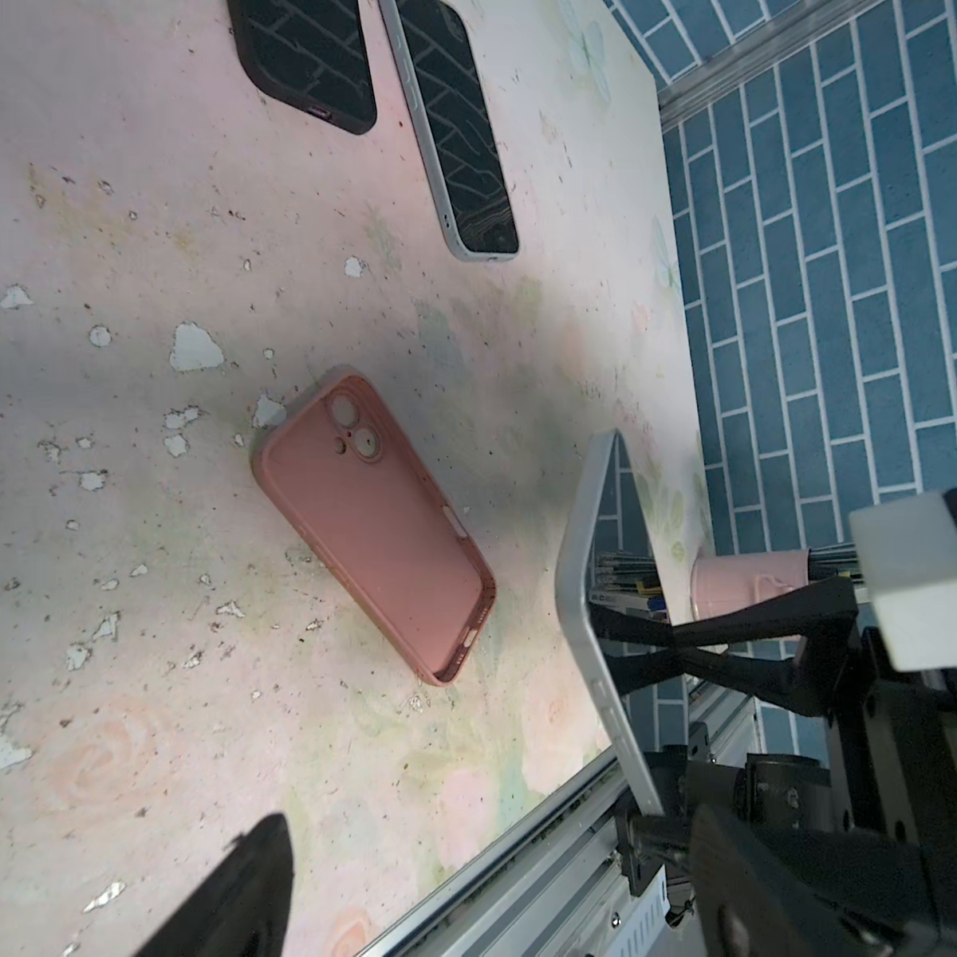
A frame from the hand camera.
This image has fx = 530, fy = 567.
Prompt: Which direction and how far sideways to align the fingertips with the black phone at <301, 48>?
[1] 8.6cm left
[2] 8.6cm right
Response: [1]

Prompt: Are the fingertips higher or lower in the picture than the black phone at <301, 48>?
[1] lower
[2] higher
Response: [1]

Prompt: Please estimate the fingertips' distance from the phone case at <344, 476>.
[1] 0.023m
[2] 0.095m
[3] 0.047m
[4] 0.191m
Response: [4]

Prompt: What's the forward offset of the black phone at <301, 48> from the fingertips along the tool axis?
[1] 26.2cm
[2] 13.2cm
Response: [1]

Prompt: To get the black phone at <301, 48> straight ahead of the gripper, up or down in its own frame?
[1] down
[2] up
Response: [2]

